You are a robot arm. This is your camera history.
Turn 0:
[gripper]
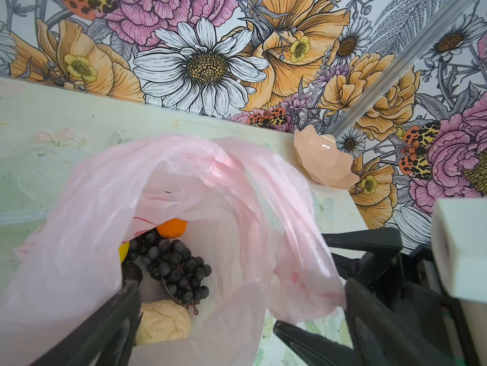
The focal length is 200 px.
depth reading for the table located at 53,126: 41 cm
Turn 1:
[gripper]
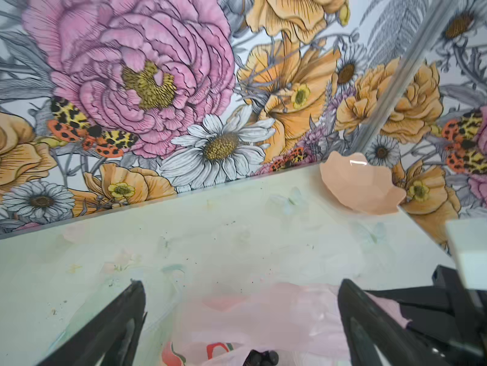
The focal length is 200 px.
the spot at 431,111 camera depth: 59 cm
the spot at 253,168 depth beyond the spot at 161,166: 14 cm
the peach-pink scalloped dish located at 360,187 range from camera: 70 cm
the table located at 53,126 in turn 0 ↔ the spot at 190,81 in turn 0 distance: 32 cm
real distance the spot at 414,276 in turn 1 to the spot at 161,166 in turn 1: 70 cm
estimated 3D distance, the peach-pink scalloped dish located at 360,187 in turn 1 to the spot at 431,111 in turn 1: 28 cm
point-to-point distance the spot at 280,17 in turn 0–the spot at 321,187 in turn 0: 46 cm
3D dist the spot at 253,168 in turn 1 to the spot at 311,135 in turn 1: 22 cm
